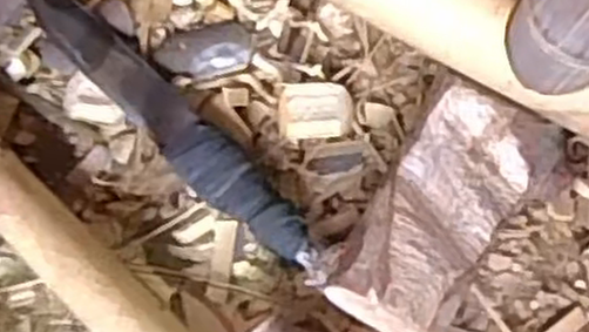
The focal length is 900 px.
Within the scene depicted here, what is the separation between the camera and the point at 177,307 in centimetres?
54.1

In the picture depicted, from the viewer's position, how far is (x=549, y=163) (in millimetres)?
509

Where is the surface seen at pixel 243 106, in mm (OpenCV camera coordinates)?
(-32, -38, 571)

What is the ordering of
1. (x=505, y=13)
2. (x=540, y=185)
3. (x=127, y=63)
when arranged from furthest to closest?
1. (x=127, y=63)
2. (x=540, y=185)
3. (x=505, y=13)

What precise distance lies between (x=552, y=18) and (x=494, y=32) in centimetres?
6.9

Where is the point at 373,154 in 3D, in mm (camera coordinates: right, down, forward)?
(49, -7, 555)

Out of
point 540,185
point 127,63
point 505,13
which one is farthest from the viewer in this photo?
point 127,63

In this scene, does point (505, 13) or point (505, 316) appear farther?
point (505, 316)

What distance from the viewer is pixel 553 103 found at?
0.47 meters

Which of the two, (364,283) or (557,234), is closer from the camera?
(364,283)

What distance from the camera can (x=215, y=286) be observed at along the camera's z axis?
0.54 meters

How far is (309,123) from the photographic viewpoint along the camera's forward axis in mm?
556

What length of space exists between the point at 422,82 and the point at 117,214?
8.12 inches

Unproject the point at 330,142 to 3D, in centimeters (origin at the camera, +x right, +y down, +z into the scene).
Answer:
(2.2, -1.5, 55.8)

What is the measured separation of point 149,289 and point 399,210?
0.525 ft

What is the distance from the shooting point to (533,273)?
529 millimetres

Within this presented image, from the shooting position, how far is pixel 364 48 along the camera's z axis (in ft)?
1.89

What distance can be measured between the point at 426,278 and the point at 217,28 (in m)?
0.22

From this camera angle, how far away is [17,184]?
53.5 cm

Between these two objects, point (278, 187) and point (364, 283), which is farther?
point (278, 187)

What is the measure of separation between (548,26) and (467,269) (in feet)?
0.47

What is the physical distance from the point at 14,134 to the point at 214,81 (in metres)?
0.13

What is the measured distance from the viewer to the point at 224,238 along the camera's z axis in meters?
0.55
